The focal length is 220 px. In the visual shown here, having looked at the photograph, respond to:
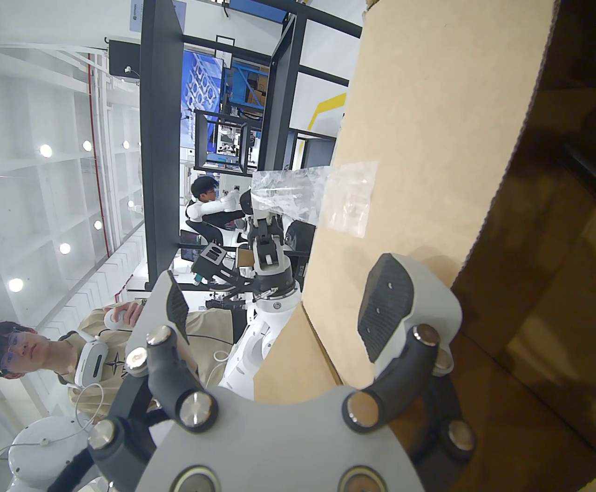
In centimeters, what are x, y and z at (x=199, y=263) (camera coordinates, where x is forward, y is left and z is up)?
(32.2, 13.8, -2.5)

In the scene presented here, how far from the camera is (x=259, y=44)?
3037 mm

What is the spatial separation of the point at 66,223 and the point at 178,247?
3999 millimetres

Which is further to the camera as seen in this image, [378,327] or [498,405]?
[498,405]

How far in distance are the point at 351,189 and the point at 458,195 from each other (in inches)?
2.68

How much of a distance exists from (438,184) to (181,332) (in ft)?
0.391

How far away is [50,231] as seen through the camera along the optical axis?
305.8 centimetres

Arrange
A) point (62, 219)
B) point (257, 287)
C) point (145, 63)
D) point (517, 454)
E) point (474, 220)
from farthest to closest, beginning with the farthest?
point (62, 219) → point (145, 63) → point (257, 287) → point (517, 454) → point (474, 220)

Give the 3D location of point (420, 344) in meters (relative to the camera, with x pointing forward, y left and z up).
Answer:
(0.070, -0.040, -0.031)

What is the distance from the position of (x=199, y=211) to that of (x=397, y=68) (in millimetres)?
1671

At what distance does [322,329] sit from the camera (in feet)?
0.574

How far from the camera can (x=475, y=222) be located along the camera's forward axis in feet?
0.262

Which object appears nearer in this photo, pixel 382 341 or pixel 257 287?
pixel 382 341

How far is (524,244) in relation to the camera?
16.8cm

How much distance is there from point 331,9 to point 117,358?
317.9 cm

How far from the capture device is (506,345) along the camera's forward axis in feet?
0.567

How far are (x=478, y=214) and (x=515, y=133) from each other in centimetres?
2.8

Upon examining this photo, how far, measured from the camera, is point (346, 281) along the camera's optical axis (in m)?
0.150

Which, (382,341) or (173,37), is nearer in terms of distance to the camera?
(382,341)

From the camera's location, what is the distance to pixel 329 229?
0.563 ft

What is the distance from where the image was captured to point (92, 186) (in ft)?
12.609

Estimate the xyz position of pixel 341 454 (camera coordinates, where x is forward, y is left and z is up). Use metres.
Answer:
(0.047, -0.010, -0.045)

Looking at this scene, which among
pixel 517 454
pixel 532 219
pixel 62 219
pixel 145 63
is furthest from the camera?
pixel 62 219
